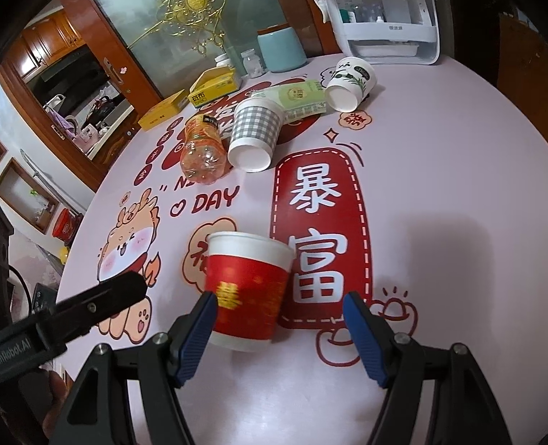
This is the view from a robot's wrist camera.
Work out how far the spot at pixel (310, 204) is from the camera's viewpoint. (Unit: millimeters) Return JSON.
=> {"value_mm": 225}
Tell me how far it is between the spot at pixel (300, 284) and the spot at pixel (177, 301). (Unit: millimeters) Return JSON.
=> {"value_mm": 138}
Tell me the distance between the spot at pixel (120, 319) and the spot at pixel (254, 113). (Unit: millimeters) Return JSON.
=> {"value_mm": 331}
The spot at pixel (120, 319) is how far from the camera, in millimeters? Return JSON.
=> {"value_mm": 231}
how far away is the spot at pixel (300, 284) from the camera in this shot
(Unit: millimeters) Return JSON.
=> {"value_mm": 183}
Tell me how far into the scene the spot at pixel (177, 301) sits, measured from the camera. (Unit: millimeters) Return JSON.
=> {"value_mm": 215}
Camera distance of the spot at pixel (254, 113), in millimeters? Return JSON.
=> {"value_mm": 252}
